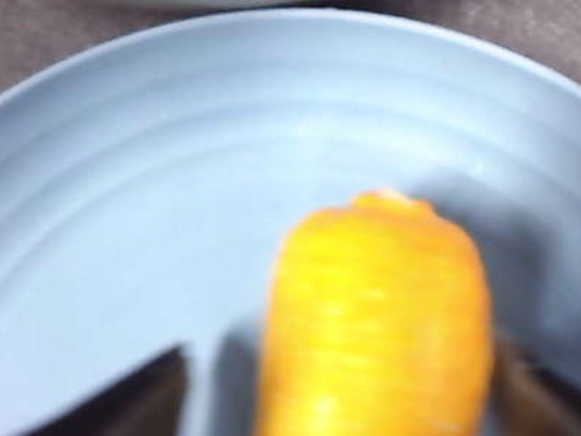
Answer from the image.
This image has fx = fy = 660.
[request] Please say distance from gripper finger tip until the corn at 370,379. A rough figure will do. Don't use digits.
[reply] Thirty-five millimetres
